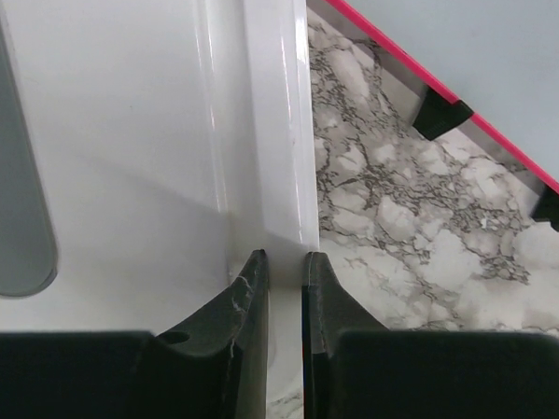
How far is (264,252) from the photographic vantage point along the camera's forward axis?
0.14 meters

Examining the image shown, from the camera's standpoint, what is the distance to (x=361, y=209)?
261mm

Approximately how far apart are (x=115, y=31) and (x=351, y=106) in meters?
0.15

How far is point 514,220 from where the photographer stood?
313 mm

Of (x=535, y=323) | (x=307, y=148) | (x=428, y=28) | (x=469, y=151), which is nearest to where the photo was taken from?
(x=307, y=148)

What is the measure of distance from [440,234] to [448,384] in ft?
0.92

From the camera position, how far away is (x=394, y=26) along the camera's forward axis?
0.20 metres

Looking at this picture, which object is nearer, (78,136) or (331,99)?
(78,136)

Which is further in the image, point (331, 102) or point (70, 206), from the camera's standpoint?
point (331, 102)

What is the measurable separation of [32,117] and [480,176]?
0.898 ft

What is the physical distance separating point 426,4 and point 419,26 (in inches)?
0.45

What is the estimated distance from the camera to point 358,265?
0.894 feet

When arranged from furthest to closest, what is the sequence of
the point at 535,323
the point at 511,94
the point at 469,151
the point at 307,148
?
the point at 535,323, the point at 469,151, the point at 511,94, the point at 307,148

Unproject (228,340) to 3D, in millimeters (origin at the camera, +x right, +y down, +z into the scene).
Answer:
(-9, 23, 71)

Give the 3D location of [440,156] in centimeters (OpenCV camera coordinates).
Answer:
(11.2, -3.7, 27.1)

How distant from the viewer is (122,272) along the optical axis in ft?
0.51

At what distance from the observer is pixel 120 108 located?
13.5 cm

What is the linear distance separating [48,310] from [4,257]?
0.084ft

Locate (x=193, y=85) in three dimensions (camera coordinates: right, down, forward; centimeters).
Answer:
(-2.8, -4.1, 13.6)

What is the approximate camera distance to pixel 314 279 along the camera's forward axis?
0.11 metres

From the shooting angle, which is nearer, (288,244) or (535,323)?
(288,244)

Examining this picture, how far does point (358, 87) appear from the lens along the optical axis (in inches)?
9.34

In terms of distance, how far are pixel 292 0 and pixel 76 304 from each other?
134 mm
